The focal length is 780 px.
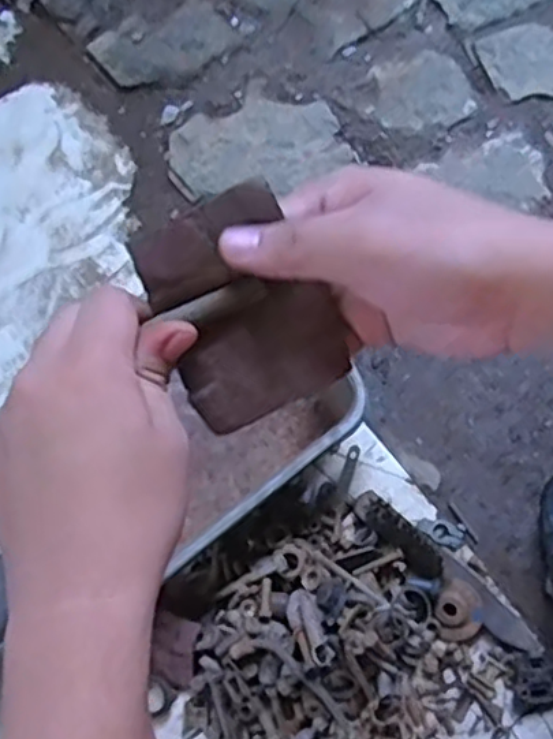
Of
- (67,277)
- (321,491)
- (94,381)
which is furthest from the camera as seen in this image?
(67,277)

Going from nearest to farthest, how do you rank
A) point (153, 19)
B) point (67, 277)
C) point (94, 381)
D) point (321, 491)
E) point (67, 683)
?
1. point (67, 683)
2. point (94, 381)
3. point (321, 491)
4. point (67, 277)
5. point (153, 19)

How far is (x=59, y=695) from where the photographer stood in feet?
0.945

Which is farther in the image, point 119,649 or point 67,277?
point 67,277

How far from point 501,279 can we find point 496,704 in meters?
0.635

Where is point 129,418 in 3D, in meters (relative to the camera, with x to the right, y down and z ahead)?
(-0.060, 0.020, 0.319)

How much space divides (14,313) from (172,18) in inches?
17.43

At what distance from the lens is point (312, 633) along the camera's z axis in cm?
76.3

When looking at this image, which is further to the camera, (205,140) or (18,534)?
(205,140)

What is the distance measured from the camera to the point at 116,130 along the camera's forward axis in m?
1.045

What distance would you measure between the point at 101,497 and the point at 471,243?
17.7 cm

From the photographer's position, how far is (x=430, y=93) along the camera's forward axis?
104.5 centimetres

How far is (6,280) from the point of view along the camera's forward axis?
981mm

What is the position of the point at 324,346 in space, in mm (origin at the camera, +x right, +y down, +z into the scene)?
(23, -10, 366)

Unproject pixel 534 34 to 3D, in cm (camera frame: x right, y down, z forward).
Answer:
(33.8, -43.3, 104.8)

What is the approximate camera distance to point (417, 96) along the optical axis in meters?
1.045

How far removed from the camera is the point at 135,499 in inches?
12.11

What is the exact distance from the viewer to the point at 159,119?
1041 millimetres

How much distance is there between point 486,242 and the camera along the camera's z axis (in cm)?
31.1

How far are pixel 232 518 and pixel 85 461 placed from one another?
1.567ft

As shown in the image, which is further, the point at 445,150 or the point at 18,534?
the point at 445,150

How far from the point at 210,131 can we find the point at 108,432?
0.775 m

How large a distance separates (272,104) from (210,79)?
8.7 cm
